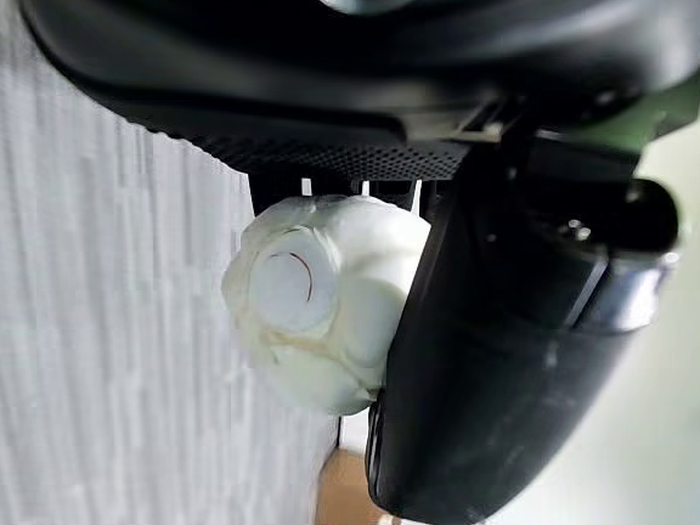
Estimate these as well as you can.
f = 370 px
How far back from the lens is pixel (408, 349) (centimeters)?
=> 7.1 centimeters.
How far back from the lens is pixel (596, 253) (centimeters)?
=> 4.7 centimeters.
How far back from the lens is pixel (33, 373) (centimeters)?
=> 79.5 centimeters.
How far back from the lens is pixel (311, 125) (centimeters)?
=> 6.4 centimeters.
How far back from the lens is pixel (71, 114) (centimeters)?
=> 80.5 centimeters.
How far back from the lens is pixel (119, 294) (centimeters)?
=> 96.7 centimeters.
